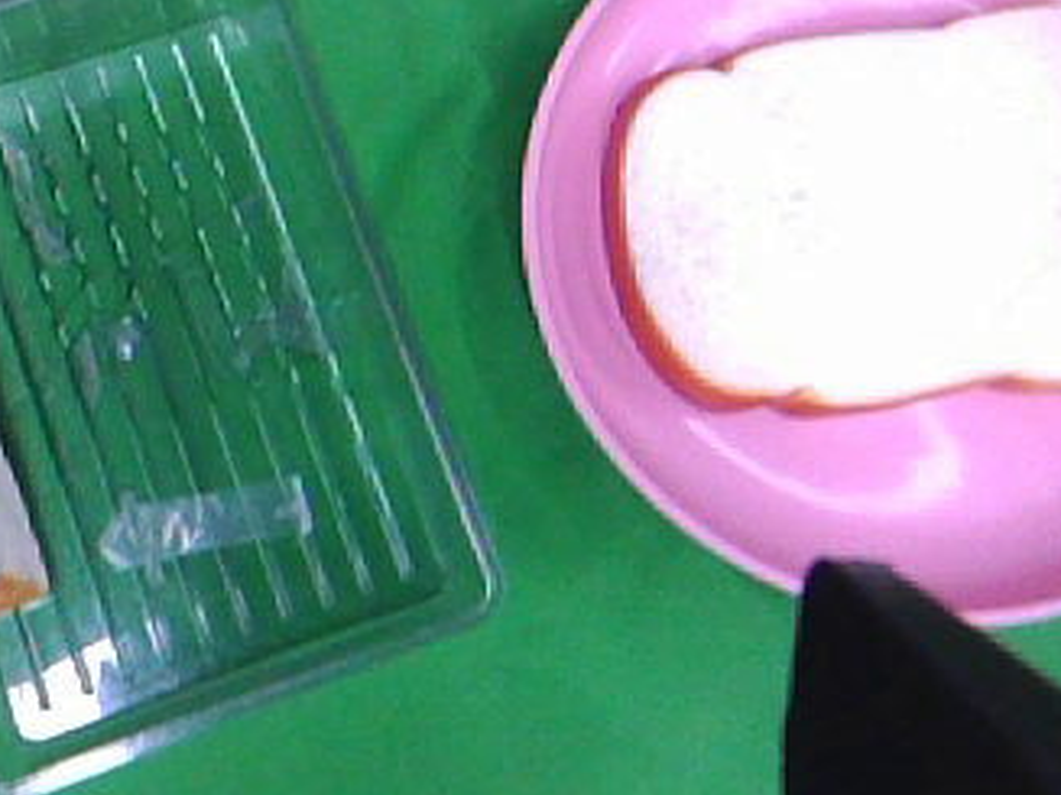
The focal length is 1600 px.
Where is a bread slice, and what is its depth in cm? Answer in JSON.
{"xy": [861, 219], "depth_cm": 42.3}
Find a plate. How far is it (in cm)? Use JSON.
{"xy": [1030, 507], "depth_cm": 42.8}
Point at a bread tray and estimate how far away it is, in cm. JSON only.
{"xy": [92, 102], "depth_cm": 44.3}
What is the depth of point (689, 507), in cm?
40.3
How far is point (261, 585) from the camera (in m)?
0.420
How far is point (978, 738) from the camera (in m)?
0.091
